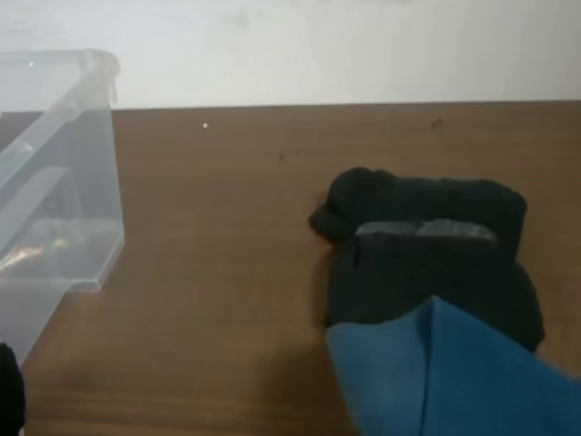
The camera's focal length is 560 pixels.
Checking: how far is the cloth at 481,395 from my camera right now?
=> 20.4cm or so.
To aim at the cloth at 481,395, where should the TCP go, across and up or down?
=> The move is 7.1cm to the right and 8.9cm down.
